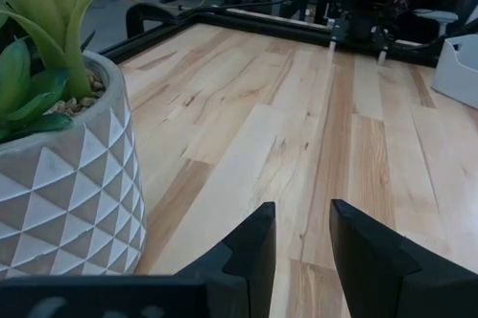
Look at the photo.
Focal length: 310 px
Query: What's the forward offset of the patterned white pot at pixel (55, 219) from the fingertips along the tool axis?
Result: roughly 1.8 cm
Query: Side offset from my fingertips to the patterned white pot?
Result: left: 10.3 cm
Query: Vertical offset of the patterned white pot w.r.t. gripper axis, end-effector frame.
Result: down: 1.4 cm
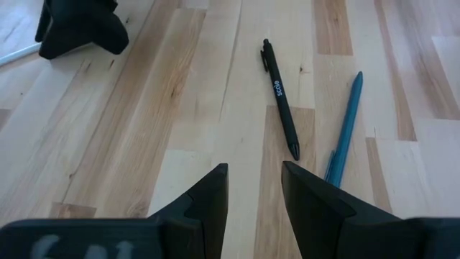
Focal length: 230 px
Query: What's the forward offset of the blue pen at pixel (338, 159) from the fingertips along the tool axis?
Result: roughly 7.9 cm
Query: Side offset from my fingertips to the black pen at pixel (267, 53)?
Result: right: 2.8 cm
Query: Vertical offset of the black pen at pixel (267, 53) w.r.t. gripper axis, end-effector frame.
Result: up: 4.9 cm
